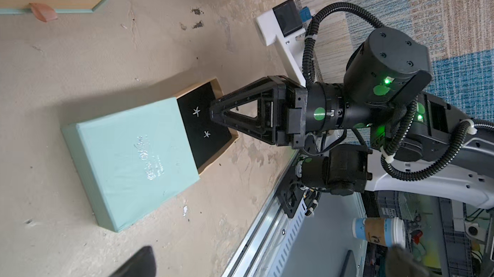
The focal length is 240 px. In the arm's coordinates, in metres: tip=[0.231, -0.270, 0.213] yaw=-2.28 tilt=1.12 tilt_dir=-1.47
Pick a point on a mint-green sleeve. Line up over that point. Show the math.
Mint-green sleeve: at (136, 157)
Where the gripper would land: (92, 217)
Offset right in the picture ≈ 0.016 m
Offset up in the picture ≈ 0.047 m
Picture right, in the arm's axes = (cos(yaw), sin(yaw)) = (cos(-2.28), sin(-2.28)) = (-0.651, -0.759)
Picture up, in the arm's axes = (-sin(yaw), cos(yaw)) = (0.759, -0.651)
Move = offset right · picture right + offset up · picture up = 0.016 · (-0.651, -0.759) + 0.047 · (0.759, -0.651) = (0.025, -0.043) m
Goal = tip + move = (0.231, -0.270) + (0.025, -0.043) = (0.256, -0.313) m
Distance to move = √(0.025² + (-0.043)²) = 0.050 m
Lined up to begin with (within 0.02 m)? 0.050 ≥ 0.02, so no
